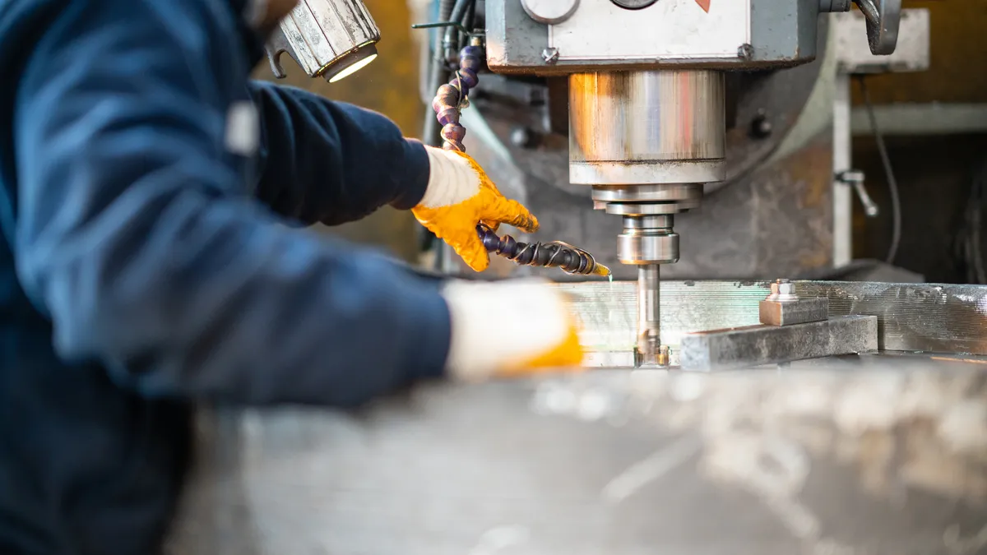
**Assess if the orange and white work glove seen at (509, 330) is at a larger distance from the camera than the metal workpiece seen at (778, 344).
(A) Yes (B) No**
(B) No

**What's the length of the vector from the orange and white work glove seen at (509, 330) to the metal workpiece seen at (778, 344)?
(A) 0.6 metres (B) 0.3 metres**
(A) 0.6 metres

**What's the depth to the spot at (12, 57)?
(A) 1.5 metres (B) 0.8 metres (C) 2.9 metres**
(A) 1.5 metres

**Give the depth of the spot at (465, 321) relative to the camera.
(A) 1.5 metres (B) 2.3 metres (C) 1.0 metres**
(A) 1.5 metres

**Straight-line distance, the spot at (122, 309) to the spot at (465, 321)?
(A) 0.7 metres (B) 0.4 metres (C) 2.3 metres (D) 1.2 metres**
(B) 0.4 metres

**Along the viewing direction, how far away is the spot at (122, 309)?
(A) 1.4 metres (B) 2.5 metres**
(A) 1.4 metres

